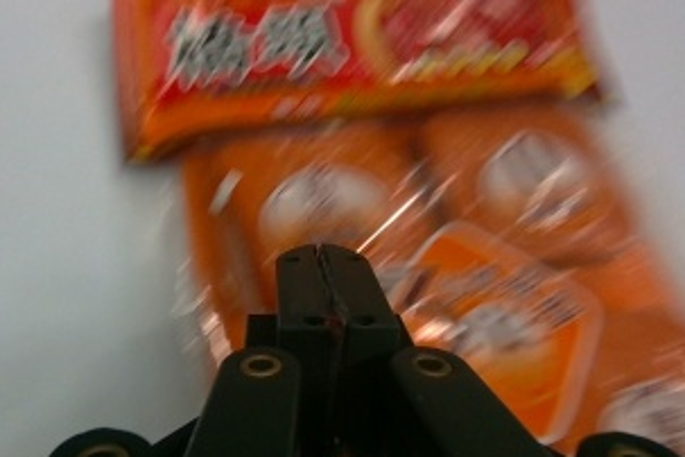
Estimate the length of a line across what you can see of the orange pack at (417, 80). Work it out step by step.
Actual size ≈ 17.9 cm
Edges: (118, 80), (595, 80)
Size in the image = 595 - 118 = 477 px
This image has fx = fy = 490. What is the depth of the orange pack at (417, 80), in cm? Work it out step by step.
Depth = focal length × actual size / size in the image = 490 × 17.9 / 477 = 18.4 cm
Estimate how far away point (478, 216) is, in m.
0.140
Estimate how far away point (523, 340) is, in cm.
12.3
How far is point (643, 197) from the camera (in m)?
0.174
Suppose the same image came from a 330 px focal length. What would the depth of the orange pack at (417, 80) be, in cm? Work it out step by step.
Depth = focal length × actual size / size in the image = 330 × 17.9 / 477 = 12.4 cm
